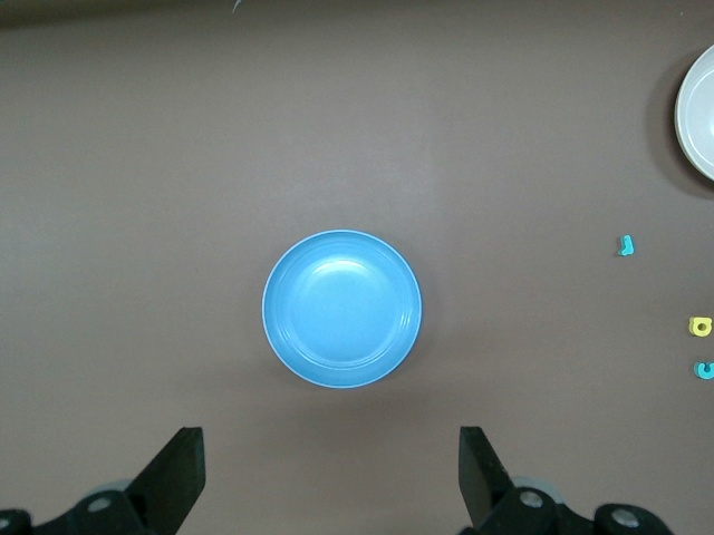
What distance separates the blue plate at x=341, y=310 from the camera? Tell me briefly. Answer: Looks like 0.555 meters.
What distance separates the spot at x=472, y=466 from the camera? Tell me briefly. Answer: Looks like 0.132 meters.
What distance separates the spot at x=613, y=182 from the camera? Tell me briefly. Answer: Looks like 0.561 meters.
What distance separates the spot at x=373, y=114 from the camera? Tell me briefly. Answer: Looks like 0.554 meters.
